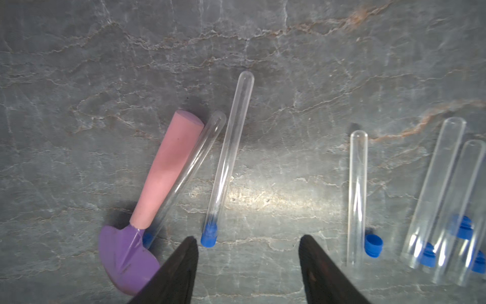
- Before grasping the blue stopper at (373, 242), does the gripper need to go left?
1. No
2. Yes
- 1. No
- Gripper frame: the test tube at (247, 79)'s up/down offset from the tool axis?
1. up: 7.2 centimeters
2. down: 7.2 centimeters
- 1. up: 7.2 centimeters
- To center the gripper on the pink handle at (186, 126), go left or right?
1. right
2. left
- 2. left
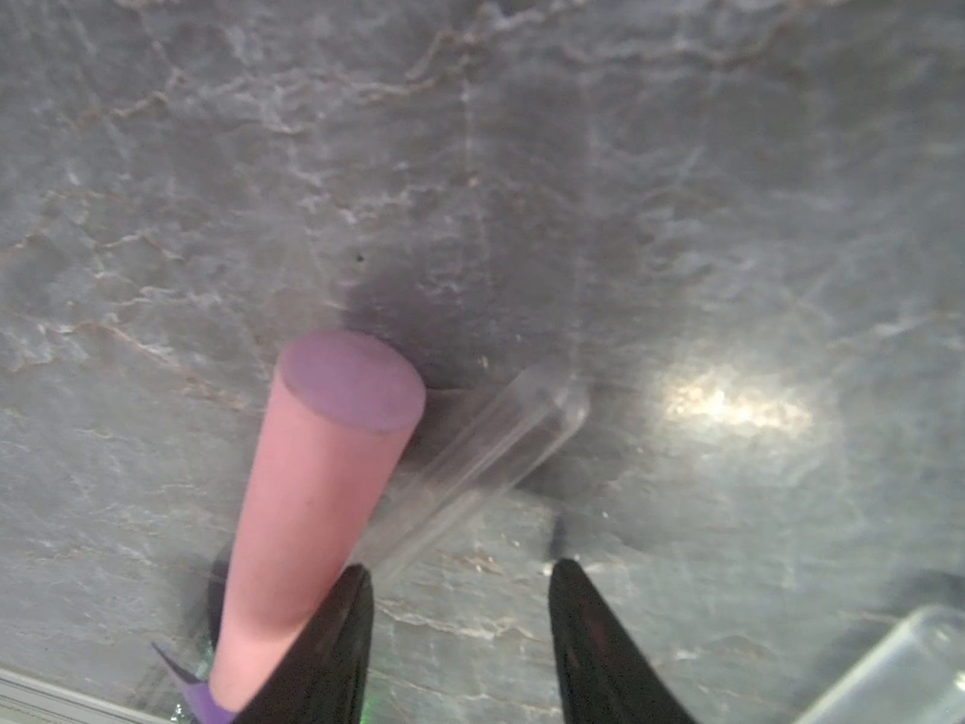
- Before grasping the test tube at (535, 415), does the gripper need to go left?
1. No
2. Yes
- 1. No
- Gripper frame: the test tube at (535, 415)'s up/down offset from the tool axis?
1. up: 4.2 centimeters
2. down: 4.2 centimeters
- 1. up: 4.2 centimeters
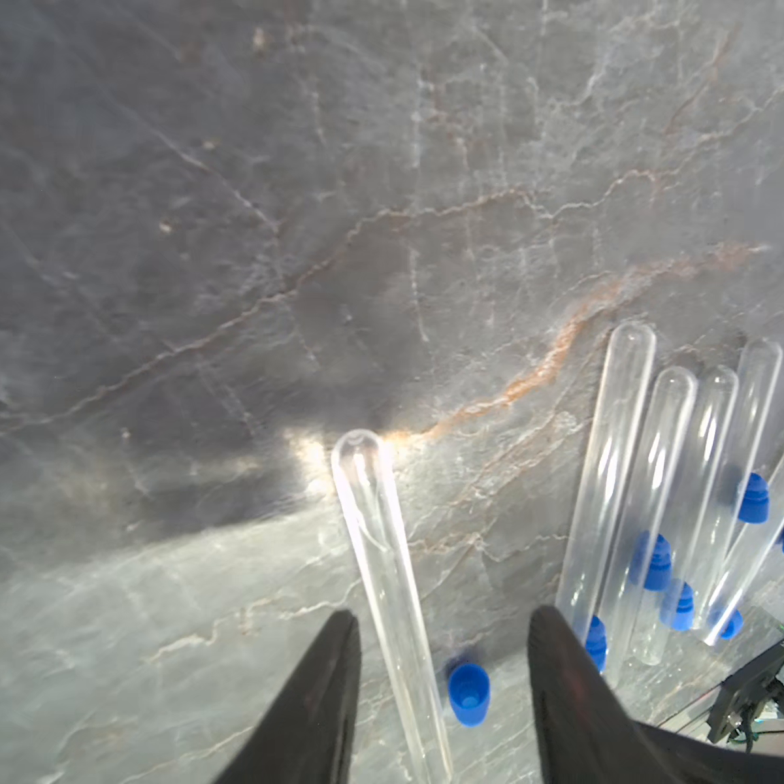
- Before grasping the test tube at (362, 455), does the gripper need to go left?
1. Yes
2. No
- 1. Yes
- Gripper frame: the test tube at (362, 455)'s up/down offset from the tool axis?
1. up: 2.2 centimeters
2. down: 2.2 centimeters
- 1. up: 2.2 centimeters
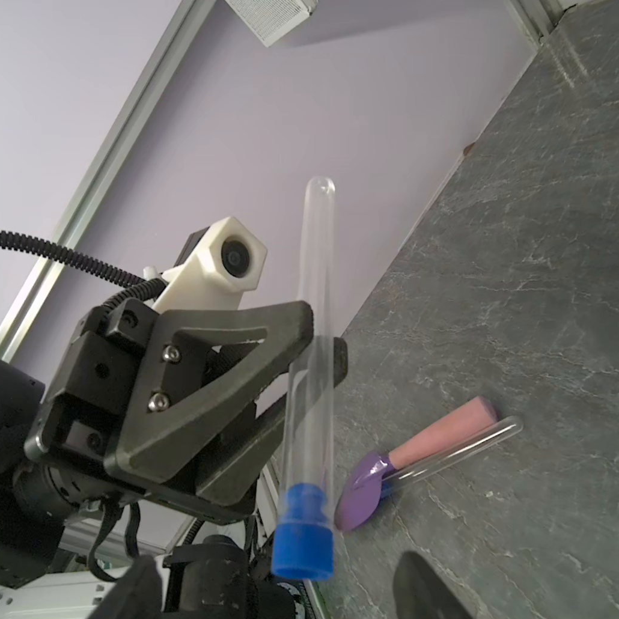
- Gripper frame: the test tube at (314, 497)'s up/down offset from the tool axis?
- Up: 0.9 centimeters
